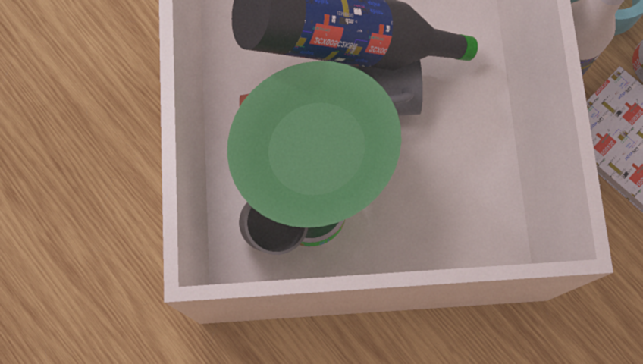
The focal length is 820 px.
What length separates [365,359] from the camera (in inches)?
36.37

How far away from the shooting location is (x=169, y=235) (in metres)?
0.736

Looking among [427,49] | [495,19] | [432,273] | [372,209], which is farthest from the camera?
[495,19]

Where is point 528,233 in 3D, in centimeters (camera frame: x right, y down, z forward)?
(24.2, 6.0, 95.2)

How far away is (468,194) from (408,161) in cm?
8.1

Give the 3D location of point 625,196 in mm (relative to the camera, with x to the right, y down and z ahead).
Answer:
(362, 18, 971)

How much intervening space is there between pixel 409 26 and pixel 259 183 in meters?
0.236

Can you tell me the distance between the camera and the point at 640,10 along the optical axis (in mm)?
982

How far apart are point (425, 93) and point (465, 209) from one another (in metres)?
0.152

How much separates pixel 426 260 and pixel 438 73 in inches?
9.24

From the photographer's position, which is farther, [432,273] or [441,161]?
[441,161]

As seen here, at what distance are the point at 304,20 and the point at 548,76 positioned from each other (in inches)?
10.19

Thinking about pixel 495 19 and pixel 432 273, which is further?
pixel 495 19

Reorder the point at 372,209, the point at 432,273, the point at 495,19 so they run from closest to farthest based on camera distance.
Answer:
the point at 432,273, the point at 372,209, the point at 495,19

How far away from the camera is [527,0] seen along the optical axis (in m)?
0.898

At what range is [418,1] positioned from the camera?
3.391 ft

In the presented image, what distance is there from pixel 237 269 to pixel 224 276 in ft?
0.057

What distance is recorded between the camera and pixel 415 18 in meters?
0.876

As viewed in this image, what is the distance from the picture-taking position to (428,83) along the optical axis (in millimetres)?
1005

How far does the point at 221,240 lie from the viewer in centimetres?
95.5

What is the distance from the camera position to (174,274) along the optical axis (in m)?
0.727

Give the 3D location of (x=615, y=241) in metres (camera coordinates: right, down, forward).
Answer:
(0.345, 0.070, 0.959)
